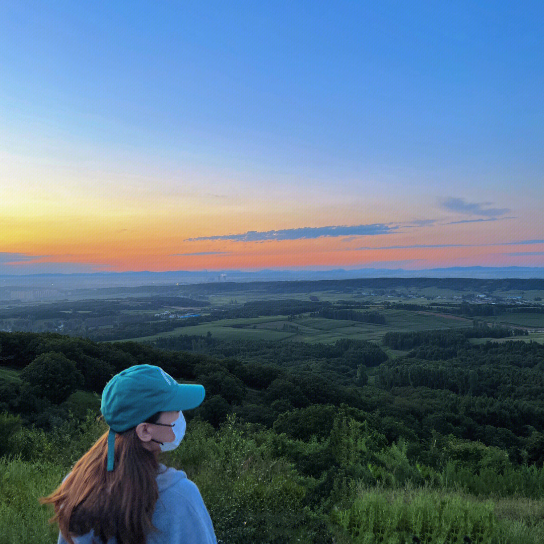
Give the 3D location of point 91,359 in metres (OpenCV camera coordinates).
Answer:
(-15.10, 7.33, 34.81)

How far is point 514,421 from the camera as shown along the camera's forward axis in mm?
52500

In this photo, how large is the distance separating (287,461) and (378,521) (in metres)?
4.24

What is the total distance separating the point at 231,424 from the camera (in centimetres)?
931

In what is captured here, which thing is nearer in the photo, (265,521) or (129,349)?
(265,521)

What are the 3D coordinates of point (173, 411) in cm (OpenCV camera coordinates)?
(-46, 65, 195)

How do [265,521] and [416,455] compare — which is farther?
[416,455]

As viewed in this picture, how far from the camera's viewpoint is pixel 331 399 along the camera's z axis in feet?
137

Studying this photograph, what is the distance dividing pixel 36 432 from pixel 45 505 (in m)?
6.93

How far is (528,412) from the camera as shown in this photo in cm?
5384

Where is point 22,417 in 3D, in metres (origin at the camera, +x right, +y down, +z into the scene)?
(-12.41, 7.25, 20.64)

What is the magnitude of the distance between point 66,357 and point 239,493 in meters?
31.3

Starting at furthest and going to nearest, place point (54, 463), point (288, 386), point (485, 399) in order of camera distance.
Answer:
point (485, 399) > point (288, 386) > point (54, 463)

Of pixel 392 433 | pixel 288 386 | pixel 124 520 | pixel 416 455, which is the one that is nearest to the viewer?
pixel 124 520

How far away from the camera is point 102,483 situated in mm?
1816

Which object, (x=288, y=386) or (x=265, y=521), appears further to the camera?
(x=288, y=386)

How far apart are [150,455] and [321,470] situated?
27.8 ft

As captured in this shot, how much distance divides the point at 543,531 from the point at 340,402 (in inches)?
1456

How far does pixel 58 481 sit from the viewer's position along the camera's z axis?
18.5 feet

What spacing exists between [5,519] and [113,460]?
3.87 m

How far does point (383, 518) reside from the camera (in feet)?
17.2

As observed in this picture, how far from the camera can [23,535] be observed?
4.02m

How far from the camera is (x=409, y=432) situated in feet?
80.6
